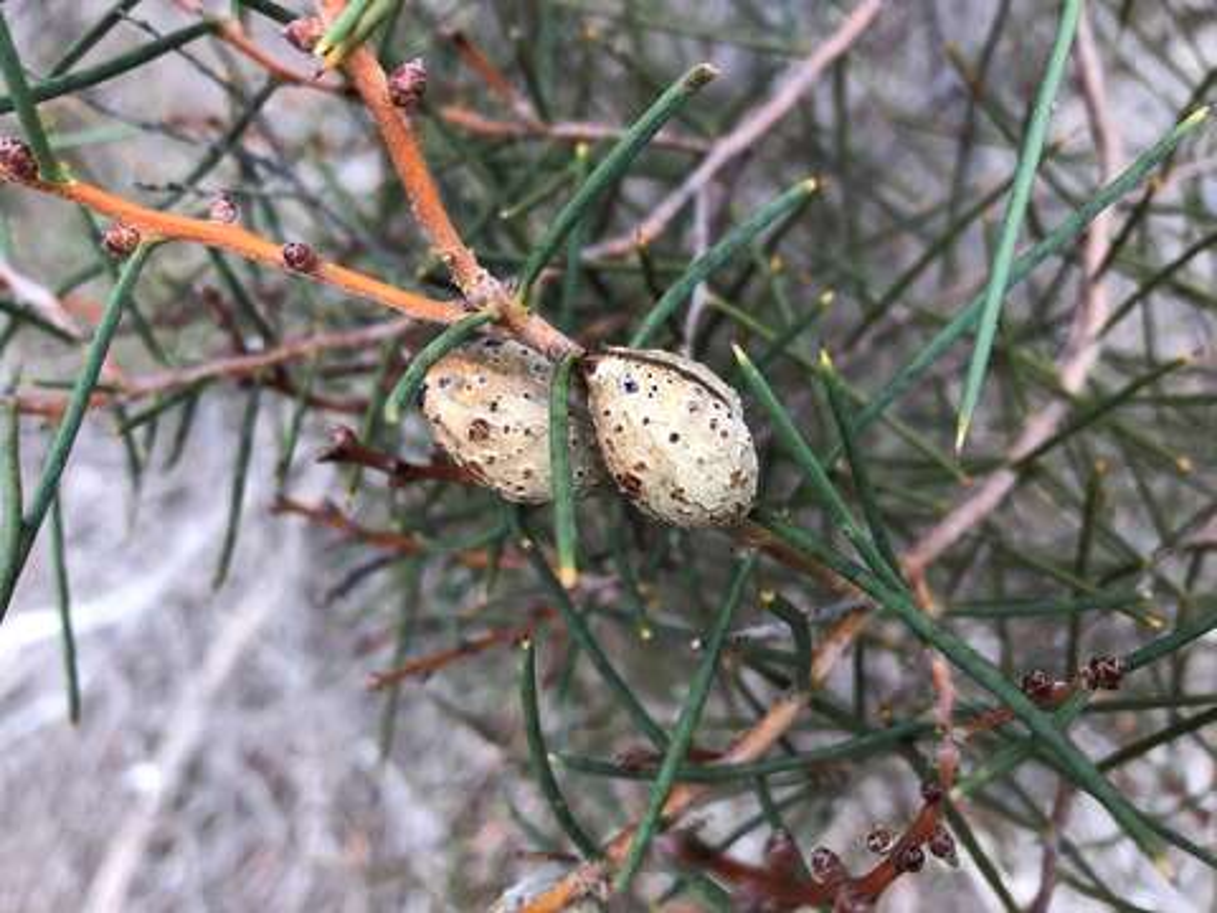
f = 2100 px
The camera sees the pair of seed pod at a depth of 254 millimeters.
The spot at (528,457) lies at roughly 256 millimeters from the camera.
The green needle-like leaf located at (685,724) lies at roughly 281 millimeters from the camera.
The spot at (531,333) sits 260 millimeters from the camera.
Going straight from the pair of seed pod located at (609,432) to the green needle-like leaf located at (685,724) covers 48 millimeters.
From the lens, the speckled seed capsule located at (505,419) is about 256 millimeters away.
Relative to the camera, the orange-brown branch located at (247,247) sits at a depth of 253 millimeters.
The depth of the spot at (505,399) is 257 millimeters.
